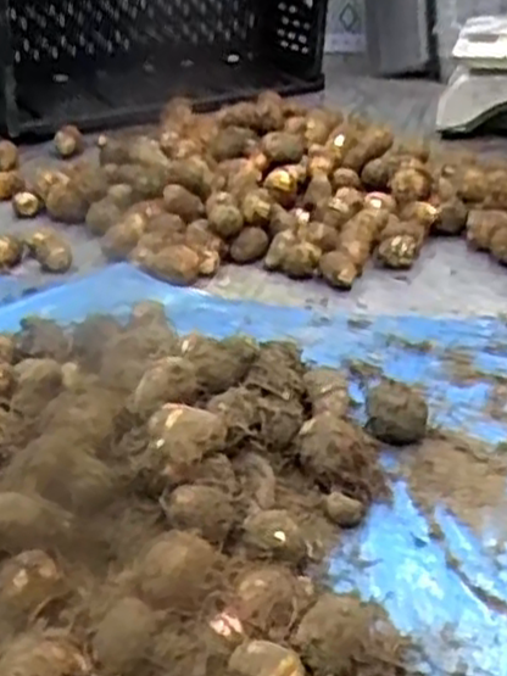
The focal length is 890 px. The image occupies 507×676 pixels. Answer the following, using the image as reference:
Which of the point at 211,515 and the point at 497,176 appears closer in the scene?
the point at 211,515

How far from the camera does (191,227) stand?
98.1 cm

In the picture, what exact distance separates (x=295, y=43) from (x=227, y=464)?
111.8 cm

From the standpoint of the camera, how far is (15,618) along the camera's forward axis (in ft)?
1.542

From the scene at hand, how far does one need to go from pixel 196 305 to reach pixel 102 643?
46.3 cm

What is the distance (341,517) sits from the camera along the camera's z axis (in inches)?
23.17

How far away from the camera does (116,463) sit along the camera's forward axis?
56.8 cm

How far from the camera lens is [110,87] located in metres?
1.587

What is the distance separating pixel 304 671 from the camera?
17.56 inches

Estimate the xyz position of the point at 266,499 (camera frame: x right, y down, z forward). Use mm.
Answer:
(8, 107, 581)

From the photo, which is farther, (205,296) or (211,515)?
(205,296)

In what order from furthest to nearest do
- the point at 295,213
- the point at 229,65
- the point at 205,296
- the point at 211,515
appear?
the point at 229,65 → the point at 295,213 → the point at 205,296 → the point at 211,515

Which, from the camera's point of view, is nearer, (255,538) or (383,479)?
(255,538)

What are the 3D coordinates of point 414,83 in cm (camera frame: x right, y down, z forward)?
(24.6, -39.0, 142.6)

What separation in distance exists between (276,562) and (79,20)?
1.240 m

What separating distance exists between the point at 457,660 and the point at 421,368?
1.036 ft

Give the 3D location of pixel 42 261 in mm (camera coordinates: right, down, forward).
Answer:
(-237, -86, 988)

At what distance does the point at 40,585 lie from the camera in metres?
0.477

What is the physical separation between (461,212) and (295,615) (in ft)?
1.991

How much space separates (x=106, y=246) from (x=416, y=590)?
600mm

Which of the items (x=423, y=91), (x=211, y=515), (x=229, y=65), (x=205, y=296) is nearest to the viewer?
(x=211, y=515)

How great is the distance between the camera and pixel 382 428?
2.174 ft

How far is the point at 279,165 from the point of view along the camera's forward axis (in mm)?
1038
